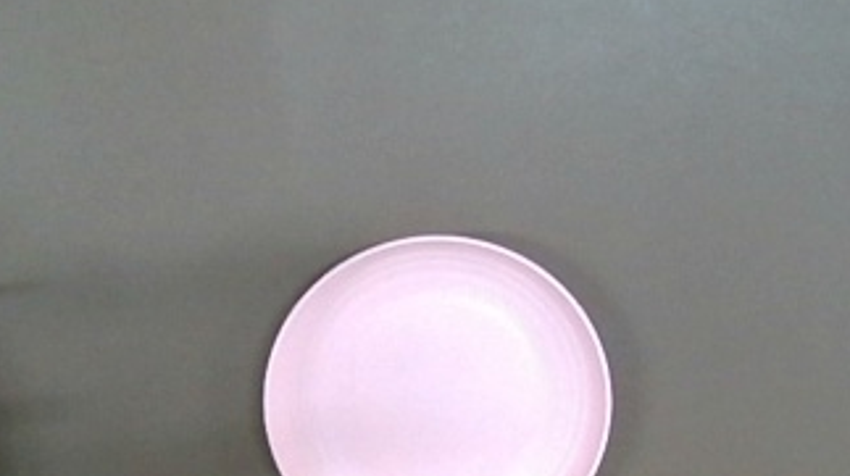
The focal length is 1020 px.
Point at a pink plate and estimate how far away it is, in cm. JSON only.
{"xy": [438, 380], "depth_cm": 59.2}
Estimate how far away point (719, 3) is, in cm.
55.9
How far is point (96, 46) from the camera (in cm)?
55.4
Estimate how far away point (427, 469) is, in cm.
60.3
